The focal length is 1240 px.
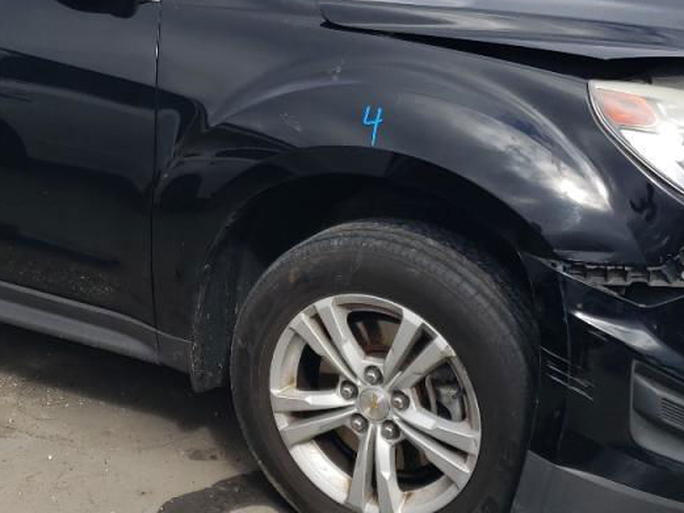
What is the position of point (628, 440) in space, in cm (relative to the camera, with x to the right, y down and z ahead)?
(57, 36, 259)

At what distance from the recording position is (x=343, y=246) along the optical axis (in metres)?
2.78

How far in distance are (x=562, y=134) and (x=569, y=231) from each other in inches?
8.0

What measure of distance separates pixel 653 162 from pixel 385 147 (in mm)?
549

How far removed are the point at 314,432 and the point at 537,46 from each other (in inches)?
39.8

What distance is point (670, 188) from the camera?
2.54 metres

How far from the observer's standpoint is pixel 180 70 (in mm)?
2937

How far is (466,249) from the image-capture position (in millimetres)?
2728

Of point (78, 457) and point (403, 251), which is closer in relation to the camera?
point (403, 251)

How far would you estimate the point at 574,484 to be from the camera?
2.63 m

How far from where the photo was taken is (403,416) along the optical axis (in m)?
2.78

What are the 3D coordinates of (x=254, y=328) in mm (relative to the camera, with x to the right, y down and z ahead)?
(-206, 166, 2902)

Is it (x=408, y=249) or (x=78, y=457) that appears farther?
(x=78, y=457)

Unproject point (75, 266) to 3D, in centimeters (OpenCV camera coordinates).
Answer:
(-69, 3, 320)

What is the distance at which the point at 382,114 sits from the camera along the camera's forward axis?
269 cm

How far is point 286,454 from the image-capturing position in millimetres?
2952

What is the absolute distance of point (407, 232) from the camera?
2762 mm

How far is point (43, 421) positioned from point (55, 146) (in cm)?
88

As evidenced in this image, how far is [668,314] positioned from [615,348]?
4.9 inches

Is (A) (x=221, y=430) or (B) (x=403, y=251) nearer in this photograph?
(B) (x=403, y=251)

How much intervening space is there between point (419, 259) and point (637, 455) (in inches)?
23.2
